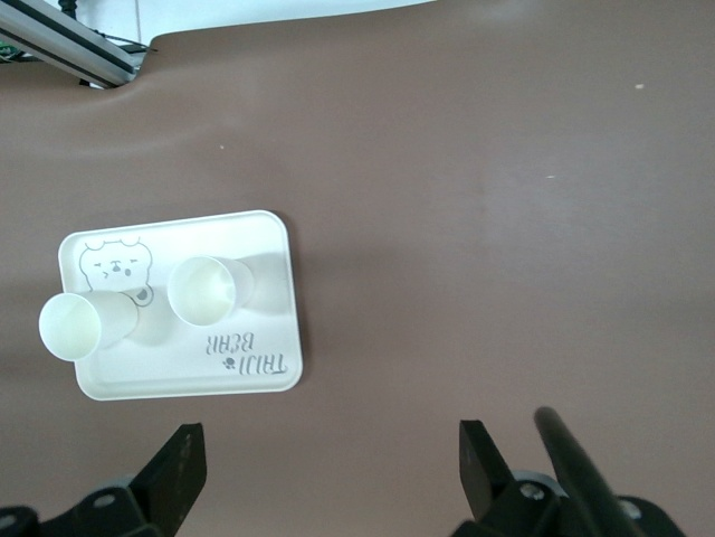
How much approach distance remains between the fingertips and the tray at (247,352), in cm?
36.7
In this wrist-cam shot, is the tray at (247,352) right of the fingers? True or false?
False
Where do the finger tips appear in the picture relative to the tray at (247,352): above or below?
Below
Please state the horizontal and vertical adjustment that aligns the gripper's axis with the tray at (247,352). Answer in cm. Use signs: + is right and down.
[-12.6, 8.6]
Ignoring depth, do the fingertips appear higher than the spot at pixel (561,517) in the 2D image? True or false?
True
